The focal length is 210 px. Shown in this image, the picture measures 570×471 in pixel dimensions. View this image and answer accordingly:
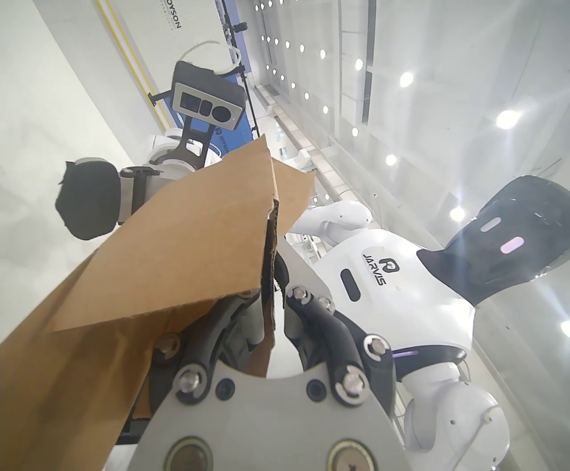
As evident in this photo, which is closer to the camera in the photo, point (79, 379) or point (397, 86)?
point (79, 379)

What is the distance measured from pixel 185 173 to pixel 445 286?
0.47 metres

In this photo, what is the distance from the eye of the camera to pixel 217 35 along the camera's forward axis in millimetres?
2181

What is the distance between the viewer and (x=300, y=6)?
513.9 centimetres

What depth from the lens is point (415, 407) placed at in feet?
1.09

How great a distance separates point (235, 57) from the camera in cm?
244.4

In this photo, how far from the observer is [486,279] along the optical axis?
0.38 metres

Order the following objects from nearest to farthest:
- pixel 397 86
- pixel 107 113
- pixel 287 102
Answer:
pixel 107 113 → pixel 397 86 → pixel 287 102

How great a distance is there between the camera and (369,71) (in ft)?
14.89

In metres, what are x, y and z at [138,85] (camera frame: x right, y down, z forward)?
(-1.549, -1.780, 2.344)

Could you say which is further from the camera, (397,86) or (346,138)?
(346,138)

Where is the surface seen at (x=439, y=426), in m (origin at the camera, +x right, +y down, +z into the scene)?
(0.233, 0.260, 0.269)

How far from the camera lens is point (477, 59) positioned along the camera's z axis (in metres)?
2.90

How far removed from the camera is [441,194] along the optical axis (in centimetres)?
422.2

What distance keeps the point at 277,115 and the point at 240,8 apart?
2.97 m

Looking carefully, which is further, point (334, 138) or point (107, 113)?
point (334, 138)

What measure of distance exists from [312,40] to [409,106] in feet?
10.97

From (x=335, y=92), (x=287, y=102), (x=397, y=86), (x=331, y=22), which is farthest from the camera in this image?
(x=287, y=102)

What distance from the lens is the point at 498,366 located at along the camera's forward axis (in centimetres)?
400.4

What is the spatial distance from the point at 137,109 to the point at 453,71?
4.83 m

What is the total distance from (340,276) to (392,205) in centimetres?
562.2

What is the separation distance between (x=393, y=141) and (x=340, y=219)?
17.657 feet

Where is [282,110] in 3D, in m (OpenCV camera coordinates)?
(0.335, -4.466, 7.290)
